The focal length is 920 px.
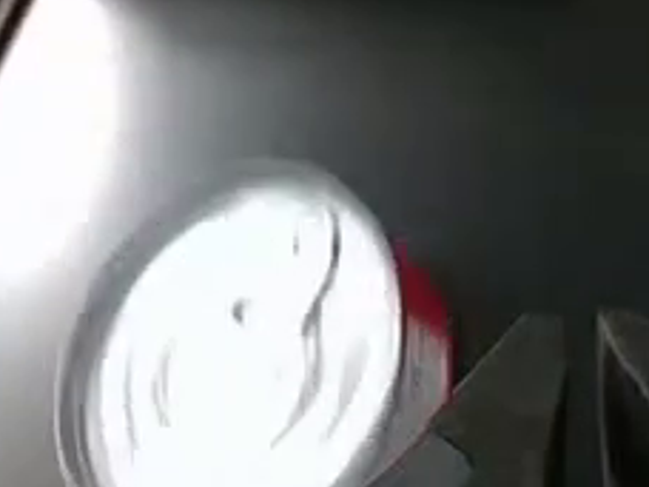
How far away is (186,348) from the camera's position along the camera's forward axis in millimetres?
209

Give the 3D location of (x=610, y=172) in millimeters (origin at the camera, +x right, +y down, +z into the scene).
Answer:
(67, -17, 210)

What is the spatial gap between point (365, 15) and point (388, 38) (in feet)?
0.04

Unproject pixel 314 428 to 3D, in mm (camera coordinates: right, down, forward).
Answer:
(-1, 36, 186)

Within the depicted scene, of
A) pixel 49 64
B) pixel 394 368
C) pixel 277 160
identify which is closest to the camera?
pixel 394 368

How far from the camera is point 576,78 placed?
224 millimetres

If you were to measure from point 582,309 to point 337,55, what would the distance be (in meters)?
0.11

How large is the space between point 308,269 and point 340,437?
37mm

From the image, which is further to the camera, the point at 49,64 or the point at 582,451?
the point at 49,64

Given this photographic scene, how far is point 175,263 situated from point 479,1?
10.7 cm

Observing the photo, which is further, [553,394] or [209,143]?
[209,143]

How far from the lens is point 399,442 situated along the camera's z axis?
187 mm

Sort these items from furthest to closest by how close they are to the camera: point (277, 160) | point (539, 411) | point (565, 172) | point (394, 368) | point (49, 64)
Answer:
point (49, 64) > point (277, 160) > point (565, 172) > point (394, 368) > point (539, 411)

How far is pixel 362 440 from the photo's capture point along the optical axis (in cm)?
18.0

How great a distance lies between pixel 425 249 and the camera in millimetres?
227

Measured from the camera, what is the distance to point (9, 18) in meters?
0.35

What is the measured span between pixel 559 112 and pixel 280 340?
0.09 m

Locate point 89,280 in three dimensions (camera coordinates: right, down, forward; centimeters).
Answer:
(-6.4, 1.0, 27.9)

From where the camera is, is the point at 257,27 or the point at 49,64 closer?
the point at 257,27

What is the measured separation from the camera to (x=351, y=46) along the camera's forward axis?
0.27m

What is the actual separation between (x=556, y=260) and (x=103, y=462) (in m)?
0.11

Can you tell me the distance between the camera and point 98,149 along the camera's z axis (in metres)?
0.30

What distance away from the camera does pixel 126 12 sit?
0.32 meters
